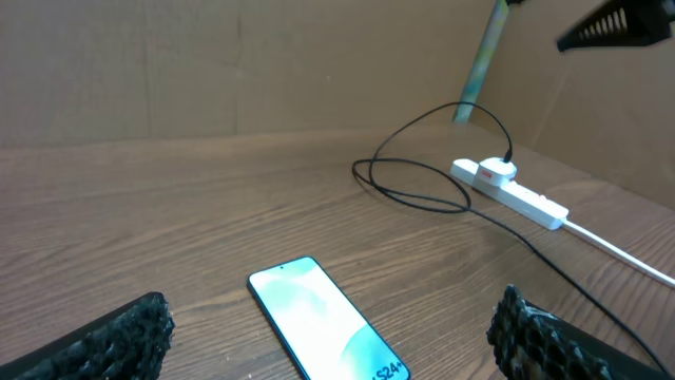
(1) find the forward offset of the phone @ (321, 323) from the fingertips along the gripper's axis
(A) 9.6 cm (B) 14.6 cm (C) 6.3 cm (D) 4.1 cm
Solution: (B) 14.6 cm
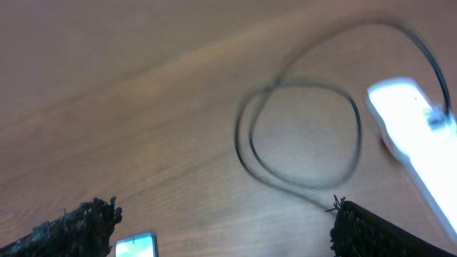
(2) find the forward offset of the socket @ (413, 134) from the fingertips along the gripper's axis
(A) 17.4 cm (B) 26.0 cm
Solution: (A) 17.4 cm
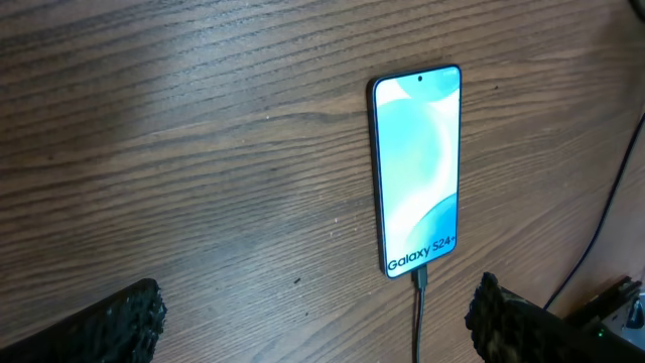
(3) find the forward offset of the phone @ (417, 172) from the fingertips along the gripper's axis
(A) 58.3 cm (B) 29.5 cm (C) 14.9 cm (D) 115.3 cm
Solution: (C) 14.9 cm
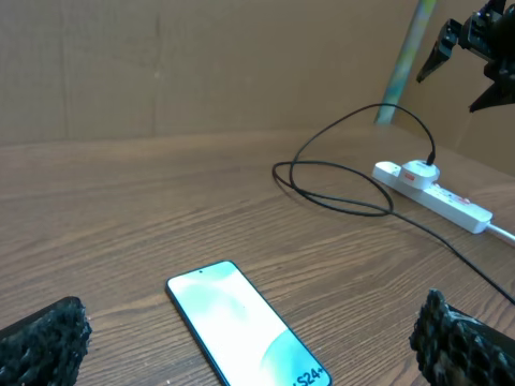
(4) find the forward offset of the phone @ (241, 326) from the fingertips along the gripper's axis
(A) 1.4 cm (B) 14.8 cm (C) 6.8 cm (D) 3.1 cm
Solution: (B) 14.8 cm
